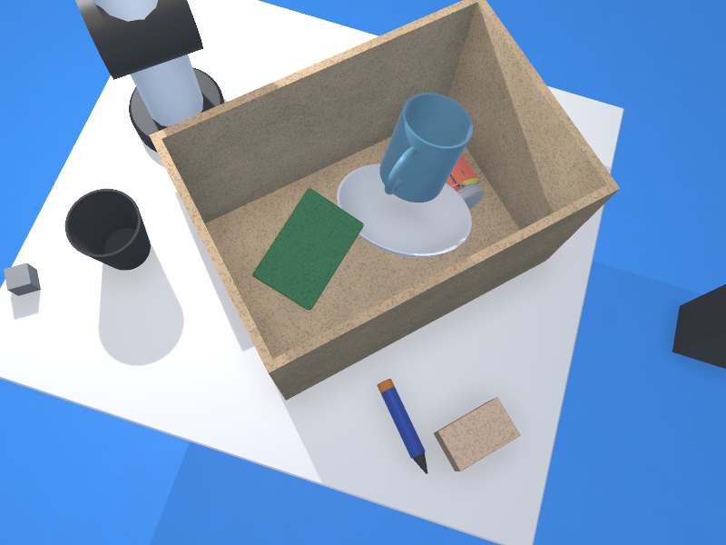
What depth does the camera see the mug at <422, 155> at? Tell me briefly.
26.5 inches.
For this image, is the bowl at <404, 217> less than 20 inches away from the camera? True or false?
false
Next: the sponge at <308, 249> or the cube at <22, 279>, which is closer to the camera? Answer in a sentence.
The sponge is nearer the lens.
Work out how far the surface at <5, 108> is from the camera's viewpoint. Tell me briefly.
61.4 inches, roughly.
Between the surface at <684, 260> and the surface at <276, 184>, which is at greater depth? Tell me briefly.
the surface at <684, 260>
